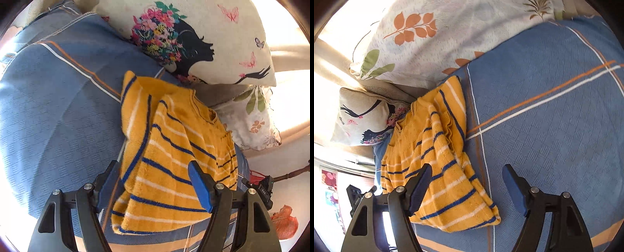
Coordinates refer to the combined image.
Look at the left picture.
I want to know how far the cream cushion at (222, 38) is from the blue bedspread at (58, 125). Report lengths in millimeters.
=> Somewhere around 263 millimeters.
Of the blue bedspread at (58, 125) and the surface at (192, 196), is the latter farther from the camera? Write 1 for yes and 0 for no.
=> 1
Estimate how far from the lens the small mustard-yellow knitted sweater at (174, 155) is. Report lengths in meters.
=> Around 0.156 meters.
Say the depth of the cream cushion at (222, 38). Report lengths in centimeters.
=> 12.5 centimeters, roughly.
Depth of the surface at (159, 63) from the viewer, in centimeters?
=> It's about 24.4 centimeters away.
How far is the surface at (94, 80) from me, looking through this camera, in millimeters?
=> 141 millimeters from the camera.
